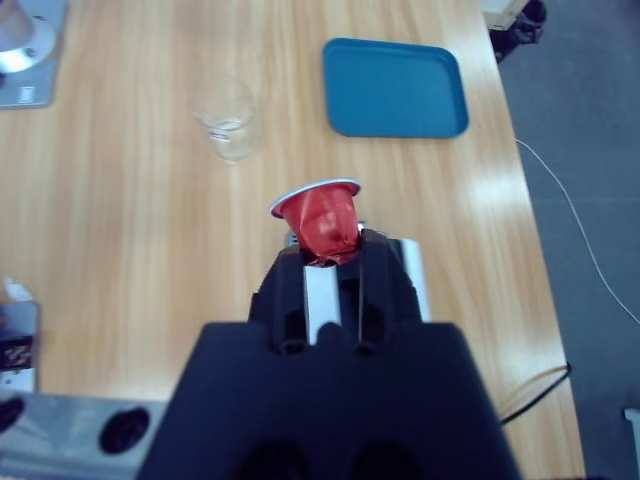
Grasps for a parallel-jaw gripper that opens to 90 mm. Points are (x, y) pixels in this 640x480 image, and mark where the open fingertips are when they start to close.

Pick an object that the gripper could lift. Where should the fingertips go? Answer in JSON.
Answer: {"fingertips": [[203, 146], [260, 130]]}

